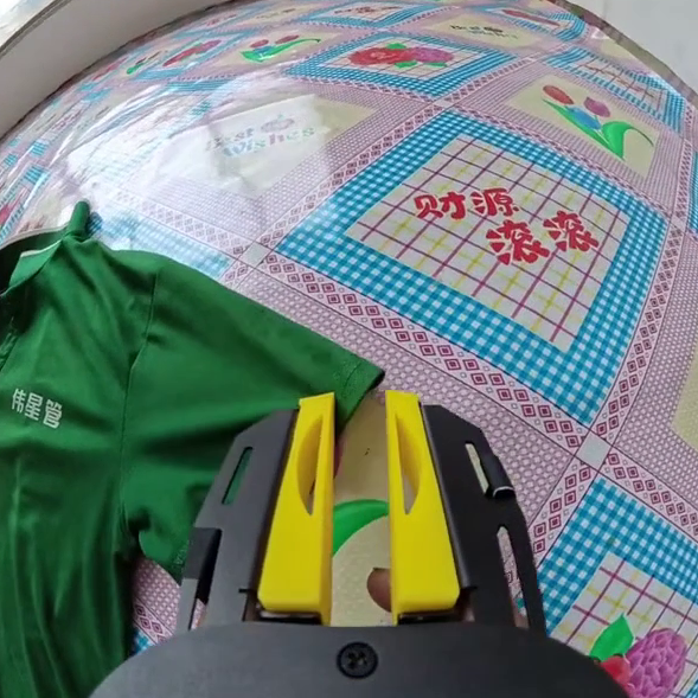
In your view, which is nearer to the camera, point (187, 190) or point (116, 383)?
point (116, 383)

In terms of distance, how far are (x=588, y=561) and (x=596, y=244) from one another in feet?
0.794

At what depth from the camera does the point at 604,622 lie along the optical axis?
0.124 meters

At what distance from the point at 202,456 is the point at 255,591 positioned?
0.170 m

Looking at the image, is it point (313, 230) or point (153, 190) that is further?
point (153, 190)

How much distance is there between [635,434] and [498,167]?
252 mm

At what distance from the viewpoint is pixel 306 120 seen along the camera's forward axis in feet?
1.109

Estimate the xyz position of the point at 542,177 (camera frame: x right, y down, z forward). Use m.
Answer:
(0.175, -0.168, 0.264)

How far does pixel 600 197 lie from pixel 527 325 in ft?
0.593

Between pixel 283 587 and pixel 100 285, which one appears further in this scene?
pixel 100 285

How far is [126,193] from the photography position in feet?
1.138

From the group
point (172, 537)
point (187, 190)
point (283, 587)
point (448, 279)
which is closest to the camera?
point (283, 587)

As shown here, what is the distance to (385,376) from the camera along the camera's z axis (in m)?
0.207

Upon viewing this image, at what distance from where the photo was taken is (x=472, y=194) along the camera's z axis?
10.20 inches

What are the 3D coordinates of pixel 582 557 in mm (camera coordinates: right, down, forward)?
(144, 122, 146)

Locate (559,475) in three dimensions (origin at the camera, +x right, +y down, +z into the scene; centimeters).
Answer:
(12.9, 7.3, 16.8)

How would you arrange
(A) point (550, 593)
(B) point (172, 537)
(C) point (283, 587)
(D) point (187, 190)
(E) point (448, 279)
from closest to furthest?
(C) point (283, 587)
(A) point (550, 593)
(B) point (172, 537)
(E) point (448, 279)
(D) point (187, 190)

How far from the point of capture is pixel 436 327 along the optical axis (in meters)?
0.216

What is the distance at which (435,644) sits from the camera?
38mm

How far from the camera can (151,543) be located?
0.179 metres

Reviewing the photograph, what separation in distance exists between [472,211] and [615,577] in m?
0.287

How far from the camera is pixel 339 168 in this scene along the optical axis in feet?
0.955

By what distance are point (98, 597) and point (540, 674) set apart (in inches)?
11.55
